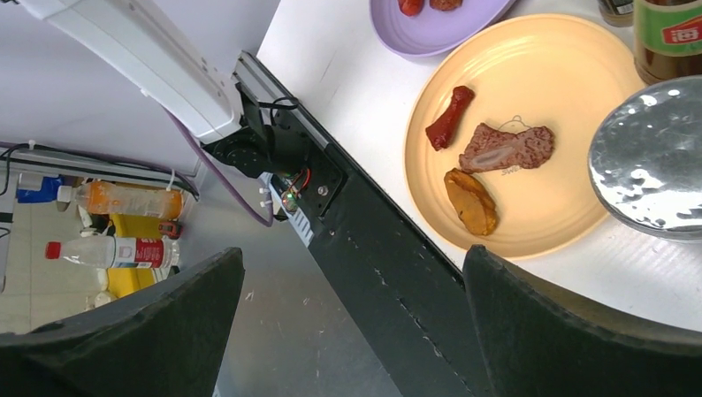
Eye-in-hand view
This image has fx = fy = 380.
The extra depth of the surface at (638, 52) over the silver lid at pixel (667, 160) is 4.1 centimetres.
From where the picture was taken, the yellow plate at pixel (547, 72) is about 30.9 centimetres away.
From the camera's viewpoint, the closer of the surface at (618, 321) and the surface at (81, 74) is the surface at (618, 321).
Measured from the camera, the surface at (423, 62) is 41.2 centimetres away.
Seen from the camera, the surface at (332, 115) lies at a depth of 51.2 centimetres.
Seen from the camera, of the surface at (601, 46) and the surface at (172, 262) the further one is the surface at (172, 262).
